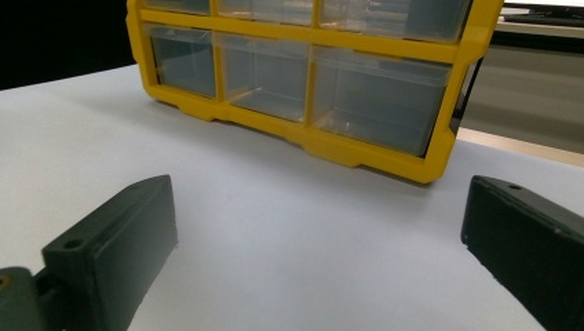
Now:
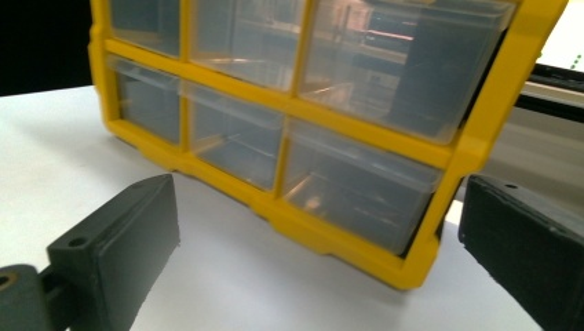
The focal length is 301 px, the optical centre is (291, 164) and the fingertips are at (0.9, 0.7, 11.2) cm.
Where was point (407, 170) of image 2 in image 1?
[420, 71]
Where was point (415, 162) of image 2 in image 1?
[427, 63]
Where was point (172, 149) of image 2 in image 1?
[209, 101]
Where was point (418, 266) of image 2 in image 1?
[437, 158]
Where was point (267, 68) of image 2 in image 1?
[289, 7]
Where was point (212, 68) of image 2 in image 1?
[240, 17]
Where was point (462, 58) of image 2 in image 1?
out of view
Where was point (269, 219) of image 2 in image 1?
[303, 146]
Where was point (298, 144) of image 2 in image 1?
[323, 66]
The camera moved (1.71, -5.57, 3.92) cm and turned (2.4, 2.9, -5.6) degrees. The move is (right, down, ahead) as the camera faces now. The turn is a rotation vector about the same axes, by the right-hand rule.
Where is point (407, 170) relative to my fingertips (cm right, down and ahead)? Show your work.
Match in image 1: (420, 71)
Lens distortion: small
Corrected for the turn = (420, 71) rotated by (-2.4, -2.9, 5.6) degrees = (409, 98)
Parallax in y = 98 − 170 = -72 px
Pixels from centre = 98 − 164 = -66 px
Depth = (focal length × move down − pixels from centre × move ahead) / parallax = (301 × (-5.57) − (-66) × 3.92) / (-72) = (-1676.57 − (-258.72)) / (-72) = -1417.85 / (-72) = 19.7 cm
Right of the camera = (x − centre x) × depth / focal length = (407 − 291) × 19.7 / 301 = 7.6 cm
Down from the camera = (y − centre y) × depth / focal length = (170 − 164) × 19.7 / 301 = 0.4 cm
Offset = (right, down, depth) − fingertips = (7.6, 0.4, 19.7) − (0.9, 0.7, 11.2) = (6.7, -0.3, 8.5) cm
Would closing now pinch that exact spot? no
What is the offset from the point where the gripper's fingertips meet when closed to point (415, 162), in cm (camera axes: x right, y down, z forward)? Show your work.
Match in image 1: (427, 63)
Lens distortion: small
Corrected for the turn = (427, 63) rotated by (-2.4, -2.9, 5.6) degrees = (416, 91)
Parallax in y = 91 − 162 = -71 px
Pixels from centre = 91 − 164 = -73 px
Depth = (focal length × move down − pixels from centre × move ahead) / parallax = (301 × (-5.57) − (-73) × 3.92) / (-71) = (-1676.57 − (-286.16)) / (-71) = -1390.41 / (-71) = 19.6 cm
Right of the camera = (x − centre x) × depth / focal length = (415 − 291) × 19.6 / 301 = 8.1 cm
Down from the camera = (y − centre y) × depth / focal length = (162 − 164) × 19.6 / 301 = -0.1 cm
Offset = (right, down, depth) − fingertips = (8.1, -0.1, 19.6) − (0.9, 0.7, 11.2) = (7.2, -0.8, 8.4) cm
Would closing now pinch that exact spot? no
